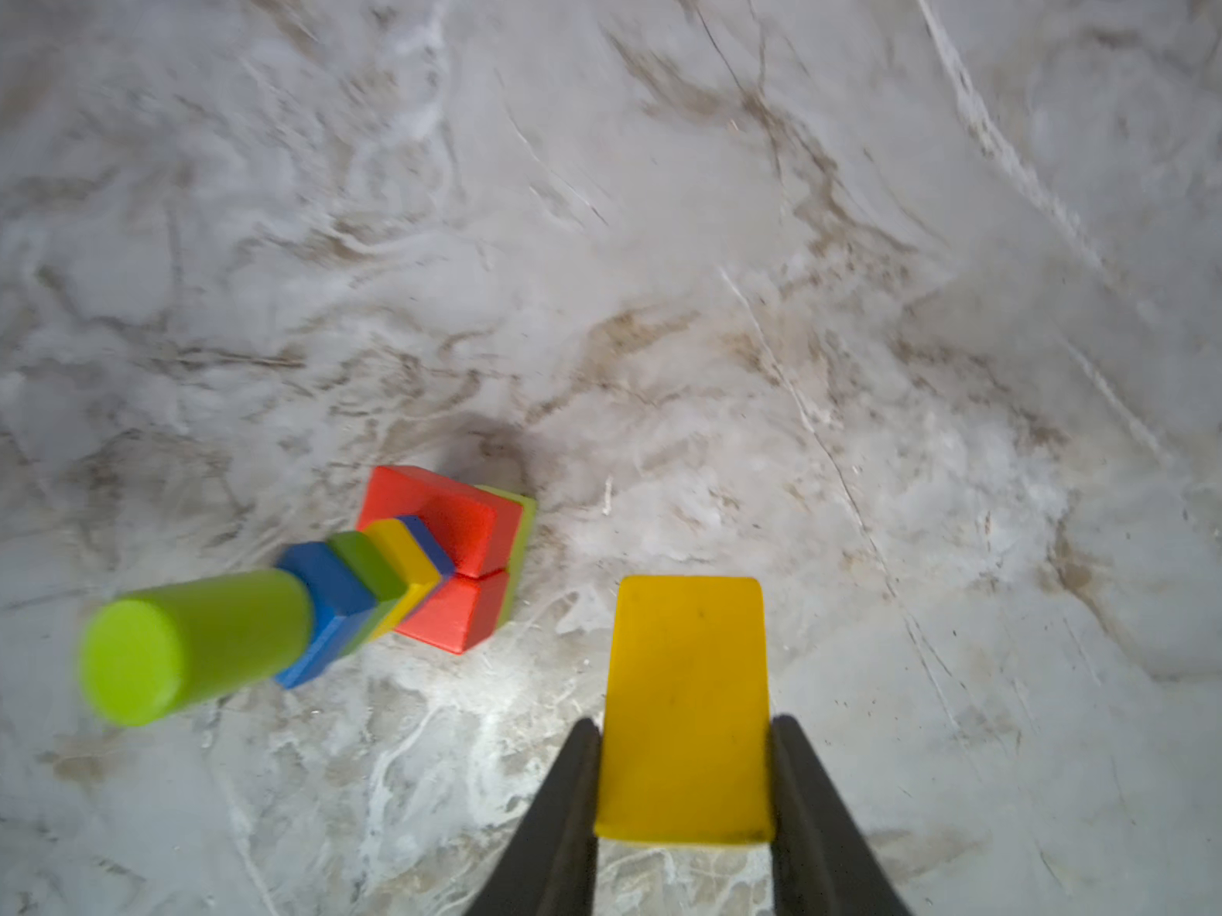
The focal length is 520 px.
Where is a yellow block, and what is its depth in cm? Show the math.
Position in the image: (683, 769)
Edges: (606, 709), (768, 711)
Apparent size = sqrt((768 - 606)**2 + (711 - 709)**2) = 162 px
True size ~ 2.8 cm
Distance from the camera = focal length * true size / apparent size = 520 * 2.8 / 162 = 9.0 cm
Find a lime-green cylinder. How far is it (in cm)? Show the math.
Position in the image: (178, 643)
Edges: (173, 585), (215, 695)
Apparent size = sqrt((215 - 173)**2 + (695 - 585)**2) = 118 px
True size ~ 2.8 cm
Distance from the camera = focal length * true size / apparent size = 520 * 2.8 / 118 = 12.3 cm
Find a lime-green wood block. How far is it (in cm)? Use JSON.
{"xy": [353, 546], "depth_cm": 17.9}
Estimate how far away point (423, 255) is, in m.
0.276
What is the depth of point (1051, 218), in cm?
24.1
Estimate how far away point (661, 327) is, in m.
0.259
